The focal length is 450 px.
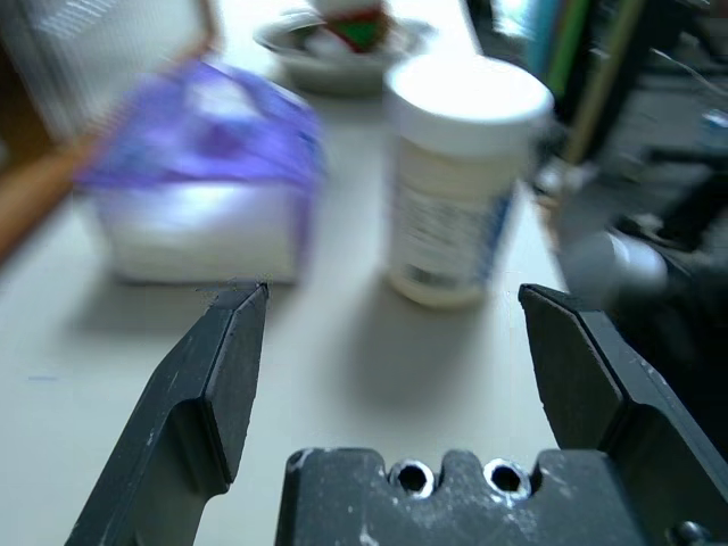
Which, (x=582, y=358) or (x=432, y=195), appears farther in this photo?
(x=432, y=195)

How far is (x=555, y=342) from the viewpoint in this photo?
0.303 feet

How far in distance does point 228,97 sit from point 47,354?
17.8 centimetres

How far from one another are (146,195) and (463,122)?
0.15 meters

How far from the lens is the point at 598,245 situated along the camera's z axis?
0.43 meters

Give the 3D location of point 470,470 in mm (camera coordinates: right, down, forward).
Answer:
(15, 27, 61)

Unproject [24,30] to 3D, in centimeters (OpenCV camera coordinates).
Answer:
(-21.2, -15.3, 27.6)

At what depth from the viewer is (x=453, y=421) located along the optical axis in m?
0.20

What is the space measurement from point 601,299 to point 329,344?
285mm

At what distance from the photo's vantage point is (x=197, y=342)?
0.08 meters

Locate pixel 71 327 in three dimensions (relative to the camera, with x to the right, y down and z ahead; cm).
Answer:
(-15.3, 2.7, 23.1)

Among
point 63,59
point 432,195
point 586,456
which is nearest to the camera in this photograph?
point 586,456

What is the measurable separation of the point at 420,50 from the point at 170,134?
28.3 centimetres

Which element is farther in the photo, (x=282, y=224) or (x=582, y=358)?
(x=282, y=224)

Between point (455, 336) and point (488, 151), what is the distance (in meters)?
0.10

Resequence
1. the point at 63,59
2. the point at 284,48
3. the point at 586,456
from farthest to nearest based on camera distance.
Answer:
1. the point at 284,48
2. the point at 63,59
3. the point at 586,456

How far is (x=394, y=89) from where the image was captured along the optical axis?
19.2 cm

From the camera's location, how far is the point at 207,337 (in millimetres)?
78

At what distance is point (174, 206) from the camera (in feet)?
0.72

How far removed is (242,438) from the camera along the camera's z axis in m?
0.08

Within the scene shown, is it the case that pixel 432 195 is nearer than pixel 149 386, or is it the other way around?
pixel 149 386

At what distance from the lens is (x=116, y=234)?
0.747 ft

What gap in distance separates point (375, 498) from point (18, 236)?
295mm
